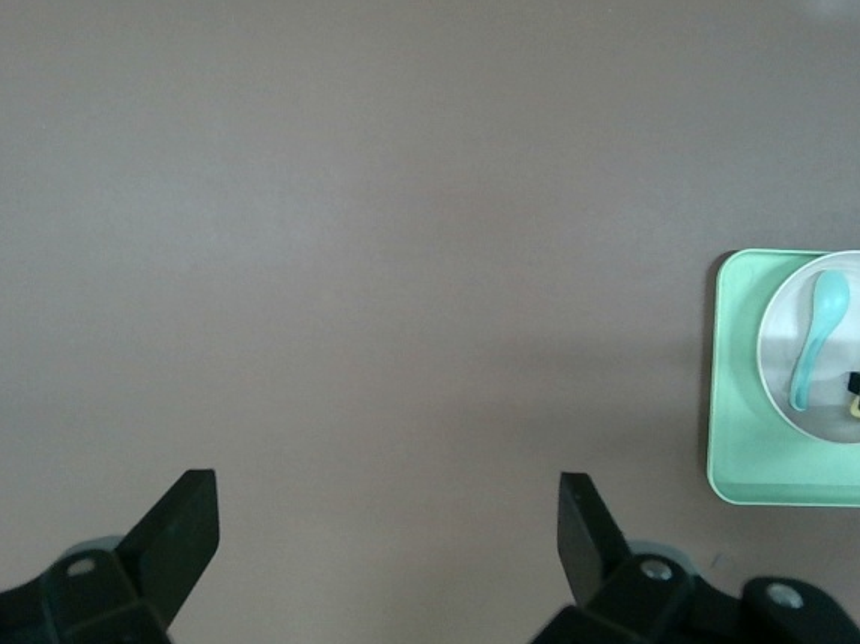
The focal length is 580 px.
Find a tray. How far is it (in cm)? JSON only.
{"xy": [764, 463], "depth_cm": 60.4}
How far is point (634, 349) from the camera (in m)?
0.60
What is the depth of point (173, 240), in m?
0.58
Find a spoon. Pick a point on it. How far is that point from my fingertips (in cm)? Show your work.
Where the fingertips would meet: at (387, 510), depth ≈ 16.4 cm
Spoon: at (830, 295), depth ≈ 58.4 cm
Ahead = object depth − fingertip depth = 58.4 − 16.4 = 42.0 cm
Right of the fingertips ≈ 42.3 cm
Down from the fingertips ≈ -5.7 cm
Total distance = √(ahead² + right² + down²) = √(42.0² + 42.3² + (-5.7)²) = 59.9 cm
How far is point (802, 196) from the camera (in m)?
0.60
